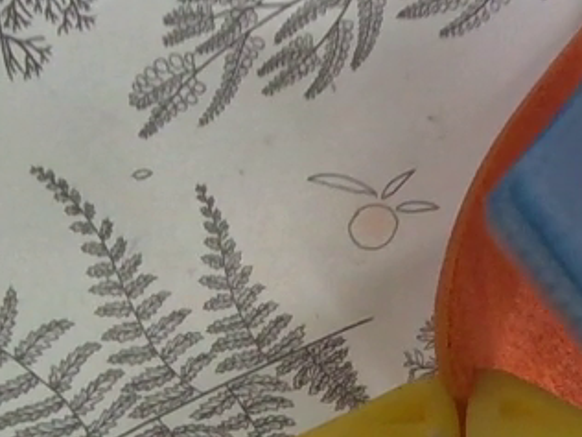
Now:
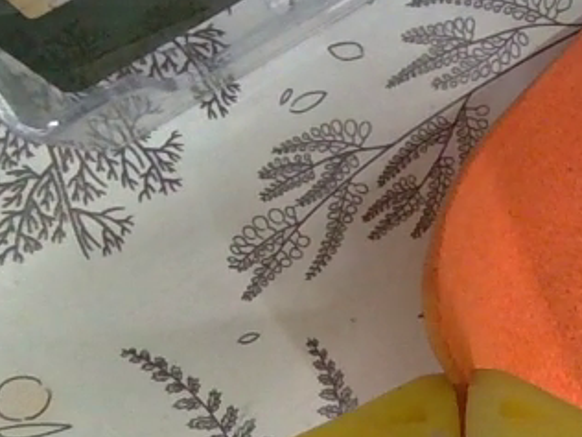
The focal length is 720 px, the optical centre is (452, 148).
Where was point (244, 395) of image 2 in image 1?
[133, 229]
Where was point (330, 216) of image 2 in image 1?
[226, 67]
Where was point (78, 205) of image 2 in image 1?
[8, 32]
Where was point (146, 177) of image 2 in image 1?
[65, 13]
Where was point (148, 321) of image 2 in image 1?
[55, 144]
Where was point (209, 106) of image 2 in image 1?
out of view
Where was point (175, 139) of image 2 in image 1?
out of view
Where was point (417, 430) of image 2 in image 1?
on the gripper
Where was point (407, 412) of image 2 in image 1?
on the gripper
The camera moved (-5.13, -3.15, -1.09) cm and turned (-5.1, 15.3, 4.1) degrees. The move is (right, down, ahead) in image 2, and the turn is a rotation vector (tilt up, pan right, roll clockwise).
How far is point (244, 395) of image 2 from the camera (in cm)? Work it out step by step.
In image 1: (133, 229)
Lens distortion: small
Without the rotation = (133, 229) rotated by (5.1, -15.3, -4.1) degrees = (-125, 207)
Parallax in x = -125 - 244 = -369 px
Pixels from centre = -125 - 452 = -577 px
Depth = (focal length * move right - pixels from centre * move ahead) / parallax = (720 * (-5.13) - (-577) * (-1.09)) / (-369) = (-3693.6 - 628.93) / (-369) = -4322.53 / (-369) = 11.7 cm
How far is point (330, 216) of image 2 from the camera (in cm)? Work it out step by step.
In image 1: (226, 67)
Lens distortion: small
Without the rotation = (226, 67) rotated by (5.1, -15.3, -4.1) degrees = (-25, 12)
Parallax in x = -25 - 330 = -355 px
Pixels from centre = -25 - 452 = -477 px
Depth = (focal length * move right - pixels from centre * move ahead) / parallax = (720 * (-5.13) - (-477) * (-1.09)) / (-355) = (-3693.6 - 519.93) / (-355) = -4213.53 / (-355) = 11.9 cm
